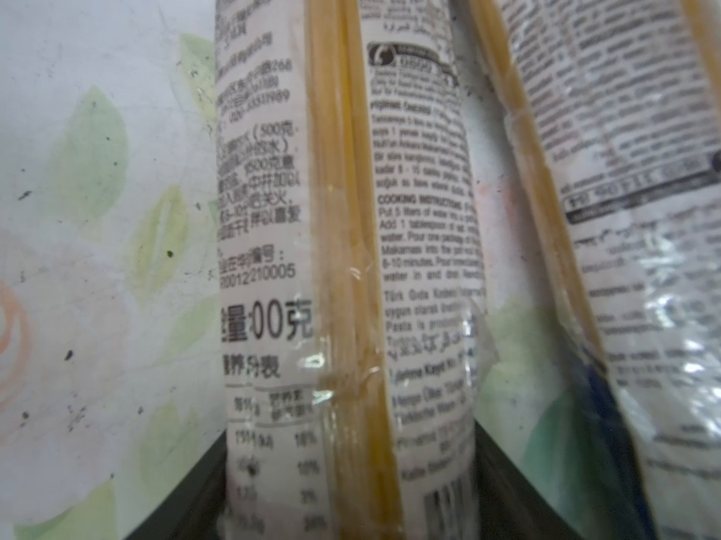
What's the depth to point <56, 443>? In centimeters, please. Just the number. 10.0
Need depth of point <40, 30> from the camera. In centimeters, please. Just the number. 11.3
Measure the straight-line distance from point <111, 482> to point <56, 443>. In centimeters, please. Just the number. 2.2
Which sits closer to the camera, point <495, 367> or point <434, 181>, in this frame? point <434, 181>
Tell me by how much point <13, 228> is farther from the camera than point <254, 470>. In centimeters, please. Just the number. 4.4
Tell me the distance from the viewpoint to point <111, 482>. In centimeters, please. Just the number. 9.9
